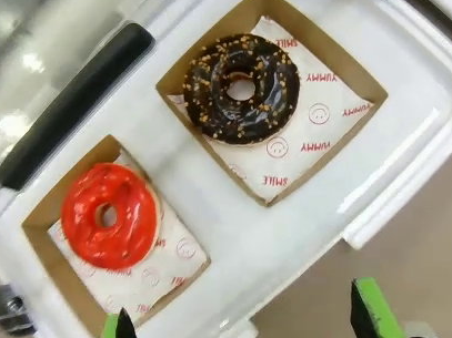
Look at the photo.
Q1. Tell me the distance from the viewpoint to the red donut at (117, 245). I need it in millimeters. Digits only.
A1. 321

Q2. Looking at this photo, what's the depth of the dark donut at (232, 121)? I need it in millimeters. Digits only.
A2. 307

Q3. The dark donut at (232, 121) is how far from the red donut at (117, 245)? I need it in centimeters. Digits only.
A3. 13.6

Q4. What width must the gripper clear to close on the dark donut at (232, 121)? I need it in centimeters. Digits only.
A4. 8.9

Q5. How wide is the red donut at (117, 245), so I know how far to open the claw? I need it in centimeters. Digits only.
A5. 8.6

